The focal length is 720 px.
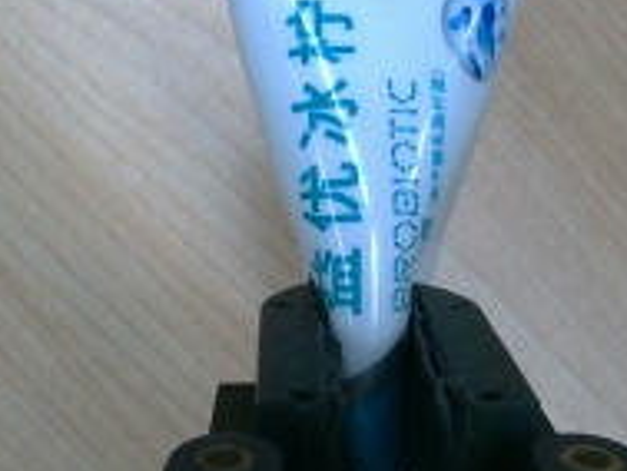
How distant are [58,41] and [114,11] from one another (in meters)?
0.014

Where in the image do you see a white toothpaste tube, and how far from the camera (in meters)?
[379, 84], 0.086 meters

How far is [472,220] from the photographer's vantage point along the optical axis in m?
0.162

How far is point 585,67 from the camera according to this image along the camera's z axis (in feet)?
0.550

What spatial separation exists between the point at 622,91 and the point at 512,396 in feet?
0.370

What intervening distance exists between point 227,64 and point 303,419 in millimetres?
107

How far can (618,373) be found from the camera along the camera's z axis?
0.159 meters

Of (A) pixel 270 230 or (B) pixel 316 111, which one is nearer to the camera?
(B) pixel 316 111

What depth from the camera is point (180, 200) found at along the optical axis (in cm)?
16.0

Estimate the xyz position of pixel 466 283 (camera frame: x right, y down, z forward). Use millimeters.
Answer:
(34, 11, 160)

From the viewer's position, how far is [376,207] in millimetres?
87

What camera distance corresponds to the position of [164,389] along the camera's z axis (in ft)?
0.506

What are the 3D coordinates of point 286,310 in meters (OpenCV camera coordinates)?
(-0.004, 0.010, 0.096)

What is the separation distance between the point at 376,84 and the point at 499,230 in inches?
3.35

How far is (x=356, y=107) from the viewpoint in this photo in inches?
3.38

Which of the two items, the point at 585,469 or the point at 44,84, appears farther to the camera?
the point at 44,84

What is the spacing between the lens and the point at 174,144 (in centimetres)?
16.1
